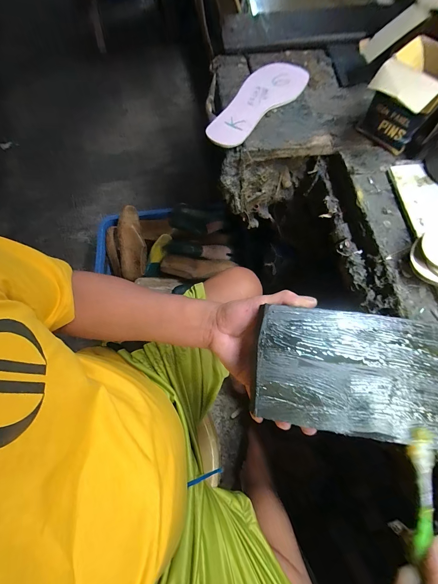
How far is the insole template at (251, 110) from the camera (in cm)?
42.1
